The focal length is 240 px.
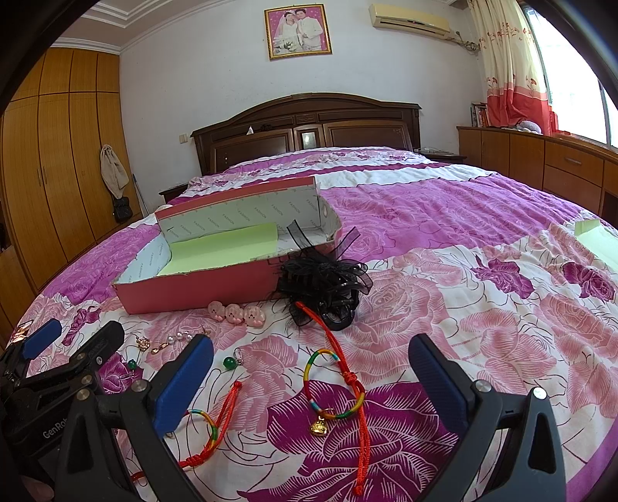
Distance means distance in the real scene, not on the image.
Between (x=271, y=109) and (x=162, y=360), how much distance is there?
207.6cm

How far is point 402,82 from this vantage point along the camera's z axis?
5.028 ft

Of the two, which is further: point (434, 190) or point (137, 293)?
point (434, 190)

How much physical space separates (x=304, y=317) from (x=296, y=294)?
2.1cm

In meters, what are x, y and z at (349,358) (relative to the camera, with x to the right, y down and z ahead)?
(0.027, 0.062, 0.153)

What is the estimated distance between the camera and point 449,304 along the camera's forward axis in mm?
172

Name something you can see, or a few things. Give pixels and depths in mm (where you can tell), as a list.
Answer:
- black lace hair clip [328, 285]
- gold charm [318, 427]: 109 mm
- green paper sheet [598, 239]
- red cord [216, 429]

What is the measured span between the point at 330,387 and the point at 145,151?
2654 mm

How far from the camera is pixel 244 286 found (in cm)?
21.7

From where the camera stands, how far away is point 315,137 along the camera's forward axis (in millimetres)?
1743

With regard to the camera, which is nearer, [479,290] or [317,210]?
[479,290]

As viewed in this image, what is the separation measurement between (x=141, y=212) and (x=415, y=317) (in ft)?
8.994

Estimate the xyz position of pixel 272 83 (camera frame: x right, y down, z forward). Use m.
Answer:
(-0.319, -1.585, 1.563)

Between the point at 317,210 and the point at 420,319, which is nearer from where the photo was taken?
the point at 420,319

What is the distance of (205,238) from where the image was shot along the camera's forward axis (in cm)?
35.8

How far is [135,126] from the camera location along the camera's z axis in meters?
1.597

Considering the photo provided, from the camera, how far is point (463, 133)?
1.643 meters

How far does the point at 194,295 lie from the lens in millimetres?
219
